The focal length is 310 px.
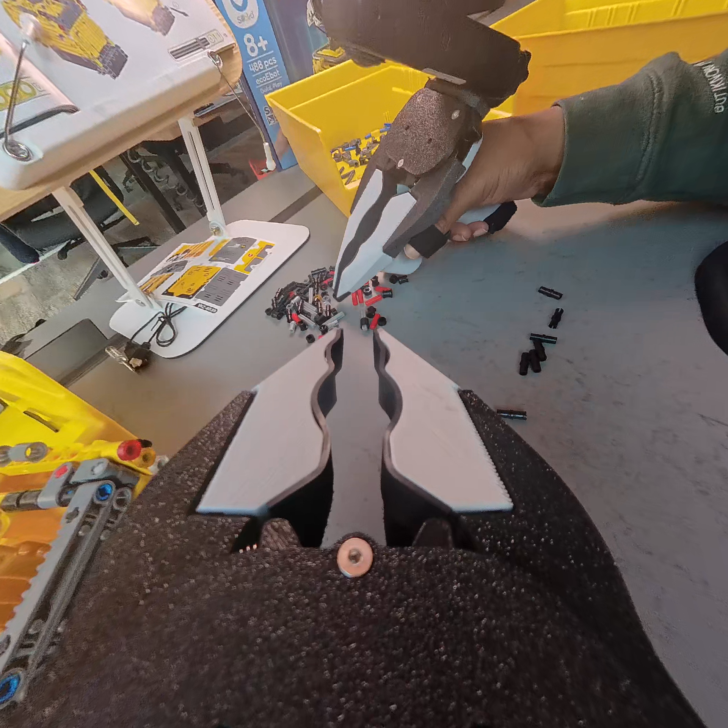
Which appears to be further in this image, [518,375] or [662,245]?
[662,245]

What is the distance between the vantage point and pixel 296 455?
75 mm

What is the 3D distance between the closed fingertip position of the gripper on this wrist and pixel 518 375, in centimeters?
11.4

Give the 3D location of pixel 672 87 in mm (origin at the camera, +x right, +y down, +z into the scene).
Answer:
(188, -168, 186)

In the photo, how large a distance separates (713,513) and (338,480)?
17.9 centimetres

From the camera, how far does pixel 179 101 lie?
0.26 m

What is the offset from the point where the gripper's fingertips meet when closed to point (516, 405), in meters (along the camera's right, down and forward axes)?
(0.094, 0.040, 0.036)

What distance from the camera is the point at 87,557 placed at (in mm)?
100

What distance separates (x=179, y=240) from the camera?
1.539ft

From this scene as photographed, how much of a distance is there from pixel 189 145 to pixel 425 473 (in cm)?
40.9

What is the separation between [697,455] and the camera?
0.15 meters

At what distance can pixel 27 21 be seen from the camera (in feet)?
0.61

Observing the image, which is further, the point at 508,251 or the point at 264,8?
the point at 264,8

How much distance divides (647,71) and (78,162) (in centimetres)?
38.0

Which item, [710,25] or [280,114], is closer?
[710,25]

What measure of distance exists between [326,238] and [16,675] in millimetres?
371

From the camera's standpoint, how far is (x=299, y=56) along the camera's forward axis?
1.473 feet

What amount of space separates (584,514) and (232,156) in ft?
12.00

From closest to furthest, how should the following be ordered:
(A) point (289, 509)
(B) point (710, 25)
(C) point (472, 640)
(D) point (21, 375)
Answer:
(C) point (472, 640)
(A) point (289, 509)
(D) point (21, 375)
(B) point (710, 25)

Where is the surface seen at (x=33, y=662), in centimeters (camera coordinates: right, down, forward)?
(-9.1, 8.2, 8.4)

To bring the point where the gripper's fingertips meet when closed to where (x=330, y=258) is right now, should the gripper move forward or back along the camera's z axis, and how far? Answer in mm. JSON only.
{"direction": "forward", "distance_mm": 185}

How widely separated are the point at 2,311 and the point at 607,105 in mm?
3423

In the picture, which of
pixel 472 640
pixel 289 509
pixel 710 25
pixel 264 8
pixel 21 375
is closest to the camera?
pixel 472 640

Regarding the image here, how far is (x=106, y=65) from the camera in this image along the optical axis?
22.1 cm

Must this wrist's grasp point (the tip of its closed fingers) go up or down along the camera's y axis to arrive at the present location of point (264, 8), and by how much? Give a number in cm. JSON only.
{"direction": "up", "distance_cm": 45.7}

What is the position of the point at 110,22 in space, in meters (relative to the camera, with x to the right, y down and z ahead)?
(-0.187, -0.252, 0.225)

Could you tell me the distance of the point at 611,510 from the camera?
146 mm
